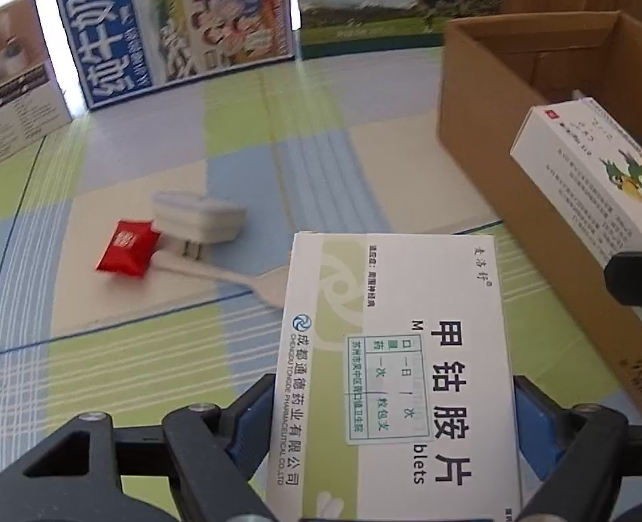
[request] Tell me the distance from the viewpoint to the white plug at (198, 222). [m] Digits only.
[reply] 0.360
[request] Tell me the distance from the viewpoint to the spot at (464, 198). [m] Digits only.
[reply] 0.424
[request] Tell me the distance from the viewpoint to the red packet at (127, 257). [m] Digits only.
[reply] 0.380
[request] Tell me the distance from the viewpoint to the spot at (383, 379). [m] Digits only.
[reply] 0.138
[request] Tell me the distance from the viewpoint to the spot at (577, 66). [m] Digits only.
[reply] 0.445
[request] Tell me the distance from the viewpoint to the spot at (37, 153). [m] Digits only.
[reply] 0.536
